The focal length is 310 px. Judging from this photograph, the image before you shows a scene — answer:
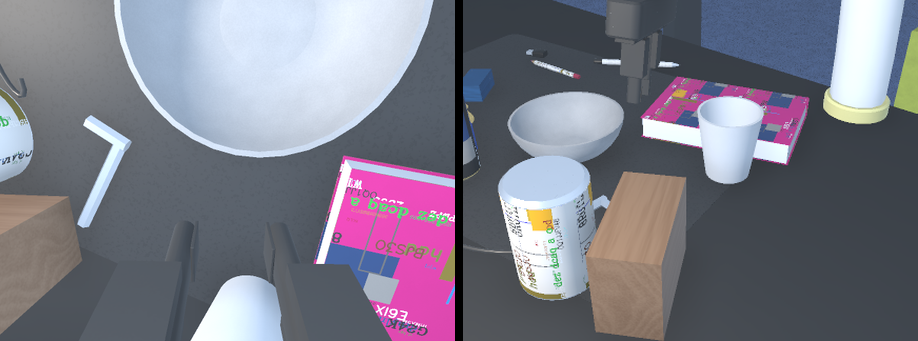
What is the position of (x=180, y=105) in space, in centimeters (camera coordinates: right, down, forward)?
(-2.6, -3.5, 16.8)

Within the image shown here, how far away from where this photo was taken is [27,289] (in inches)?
8.07

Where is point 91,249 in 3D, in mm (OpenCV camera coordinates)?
(-112, 65, 254)

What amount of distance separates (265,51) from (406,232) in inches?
5.03

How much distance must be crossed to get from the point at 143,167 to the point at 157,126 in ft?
0.11

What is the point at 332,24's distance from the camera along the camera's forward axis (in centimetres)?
16.9

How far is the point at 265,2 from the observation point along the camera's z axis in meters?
0.17

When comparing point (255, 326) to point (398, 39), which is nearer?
point (398, 39)

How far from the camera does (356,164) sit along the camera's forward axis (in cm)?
18.5

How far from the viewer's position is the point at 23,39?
0.692 feet

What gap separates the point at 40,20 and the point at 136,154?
0.351ft

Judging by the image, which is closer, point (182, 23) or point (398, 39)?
point (398, 39)

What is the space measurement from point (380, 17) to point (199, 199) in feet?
0.50

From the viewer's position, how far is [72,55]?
8.19 inches

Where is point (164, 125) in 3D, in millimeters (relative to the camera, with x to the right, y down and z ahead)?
(-43, -30, 210)

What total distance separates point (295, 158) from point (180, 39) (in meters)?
0.10

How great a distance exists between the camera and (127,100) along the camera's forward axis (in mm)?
210

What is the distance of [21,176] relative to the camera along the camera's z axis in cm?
24.5

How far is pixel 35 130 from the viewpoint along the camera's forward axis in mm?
231

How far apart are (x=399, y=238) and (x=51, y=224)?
22.9 cm
